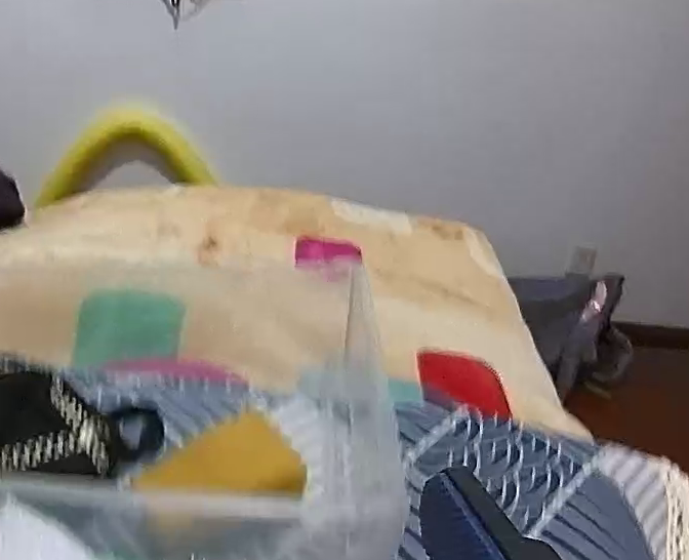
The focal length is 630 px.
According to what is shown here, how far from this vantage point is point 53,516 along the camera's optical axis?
0.589 ft

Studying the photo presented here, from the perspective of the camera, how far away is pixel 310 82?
148.0 cm

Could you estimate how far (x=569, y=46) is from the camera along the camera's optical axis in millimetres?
1507

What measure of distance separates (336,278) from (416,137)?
4.323 feet

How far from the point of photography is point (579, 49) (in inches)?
59.63

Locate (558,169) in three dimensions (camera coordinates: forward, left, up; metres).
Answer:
(1.656, -0.598, 0.296)

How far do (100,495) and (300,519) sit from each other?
0.203 ft

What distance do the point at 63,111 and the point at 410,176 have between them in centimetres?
89.3

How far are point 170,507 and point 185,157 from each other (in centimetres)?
141.1

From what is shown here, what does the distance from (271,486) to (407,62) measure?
140.2cm

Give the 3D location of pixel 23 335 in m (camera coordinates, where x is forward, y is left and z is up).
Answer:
(0.322, 0.179, -0.031)

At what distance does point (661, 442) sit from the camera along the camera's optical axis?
1.516m

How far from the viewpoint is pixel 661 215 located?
5.763 feet

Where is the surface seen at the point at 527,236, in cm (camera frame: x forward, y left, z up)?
(173.4, -52.1, 12.2)

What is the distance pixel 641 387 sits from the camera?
1.727 m

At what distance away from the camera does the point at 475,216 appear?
1.689m

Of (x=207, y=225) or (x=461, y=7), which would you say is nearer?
(x=207, y=225)

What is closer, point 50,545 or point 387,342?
point 50,545

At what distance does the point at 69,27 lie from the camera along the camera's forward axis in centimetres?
133.3

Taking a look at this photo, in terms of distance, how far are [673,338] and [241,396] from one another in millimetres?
2012

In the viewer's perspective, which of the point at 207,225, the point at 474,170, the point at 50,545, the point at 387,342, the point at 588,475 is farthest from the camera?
the point at 474,170

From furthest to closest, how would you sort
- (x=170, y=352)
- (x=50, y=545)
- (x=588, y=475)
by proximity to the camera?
(x=170, y=352) → (x=588, y=475) → (x=50, y=545)

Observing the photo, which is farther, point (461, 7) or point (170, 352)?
point (461, 7)
